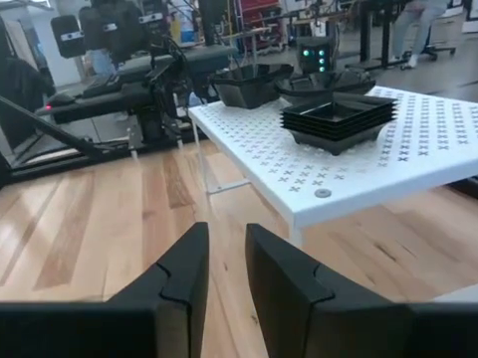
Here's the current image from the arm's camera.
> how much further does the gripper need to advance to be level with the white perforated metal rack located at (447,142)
12.7 centimeters
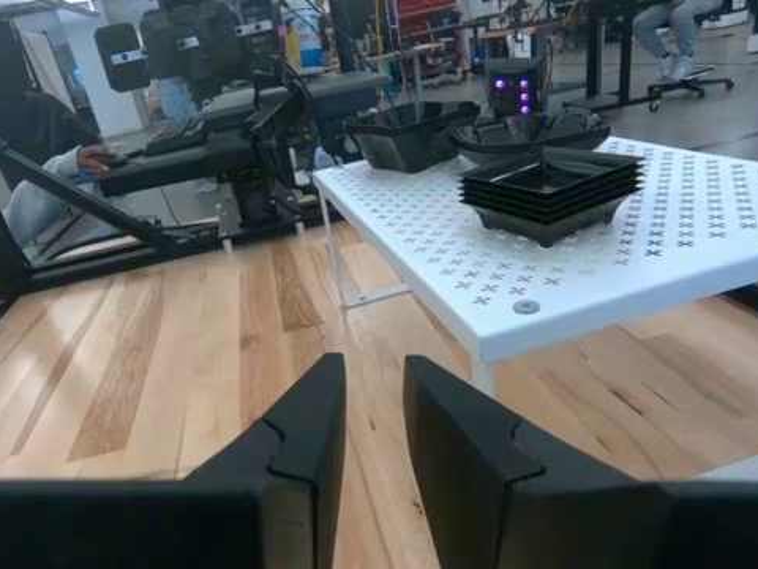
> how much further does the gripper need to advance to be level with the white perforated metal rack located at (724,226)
12.7 centimeters
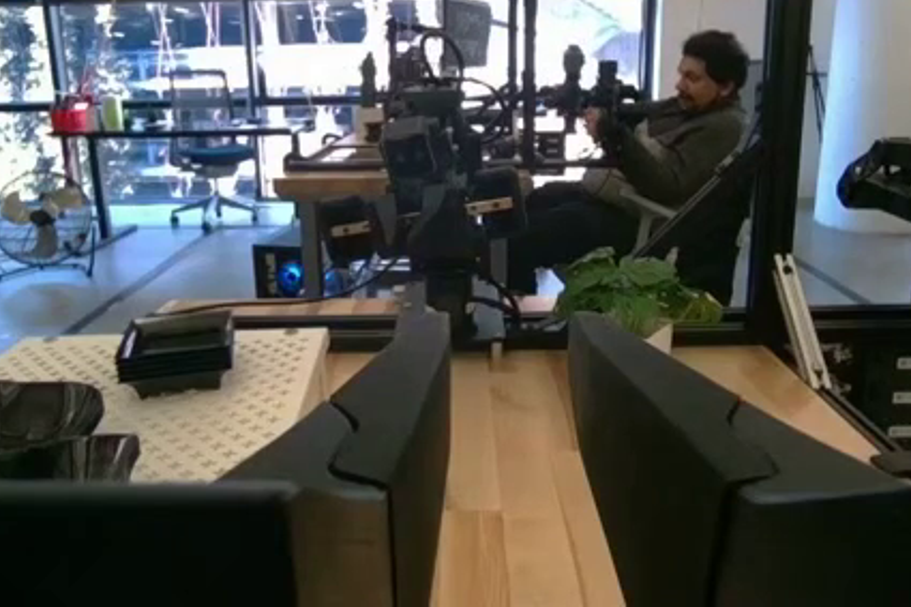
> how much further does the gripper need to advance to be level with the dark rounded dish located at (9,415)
19.0 centimeters
